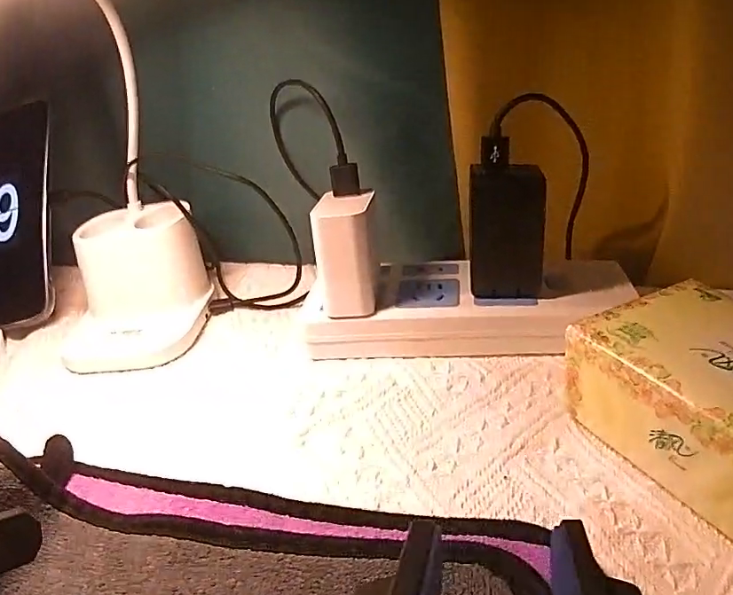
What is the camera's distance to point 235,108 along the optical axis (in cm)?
33.5

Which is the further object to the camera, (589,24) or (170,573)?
(589,24)

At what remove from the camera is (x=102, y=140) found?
1.263ft

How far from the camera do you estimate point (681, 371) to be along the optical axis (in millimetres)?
173

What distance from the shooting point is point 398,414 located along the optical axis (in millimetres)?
250

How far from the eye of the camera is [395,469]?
0.22m

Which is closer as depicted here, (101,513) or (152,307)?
(101,513)

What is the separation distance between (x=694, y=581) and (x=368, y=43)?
0.31m

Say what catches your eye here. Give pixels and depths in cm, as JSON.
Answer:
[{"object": "yellow tissue box", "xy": [724, 415], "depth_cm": 14.9}]

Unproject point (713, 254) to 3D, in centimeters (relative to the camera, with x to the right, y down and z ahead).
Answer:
(20.6, -3.4, 28.5)

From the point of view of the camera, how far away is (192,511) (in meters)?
0.20

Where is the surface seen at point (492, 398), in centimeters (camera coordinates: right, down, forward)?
(6.0, 4.8, 25.2)

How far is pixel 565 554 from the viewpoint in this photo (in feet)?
0.30

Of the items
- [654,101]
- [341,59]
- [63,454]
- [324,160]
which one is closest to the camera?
[63,454]

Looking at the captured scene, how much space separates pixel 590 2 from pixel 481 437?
0.24m

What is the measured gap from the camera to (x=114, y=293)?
13.37 inches

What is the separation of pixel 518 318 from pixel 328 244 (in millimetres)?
104

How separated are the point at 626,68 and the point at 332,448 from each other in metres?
0.25
